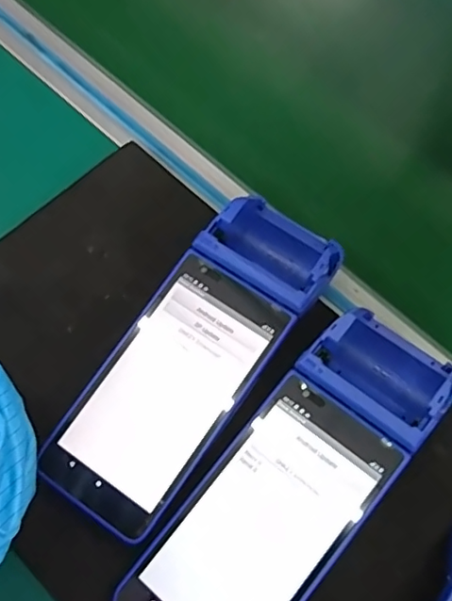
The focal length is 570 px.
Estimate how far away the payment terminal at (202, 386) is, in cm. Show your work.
Endpoints: (289, 219), (81, 508)
True size ≈ 21.7 cm
Size in the image = sqrt((289 - 81)^2 + (508 - 219)^2) = 356 px
Distance from the camera = focal length * true size / size in the image = 570 * 21.7 / 356 = 34.7 cm
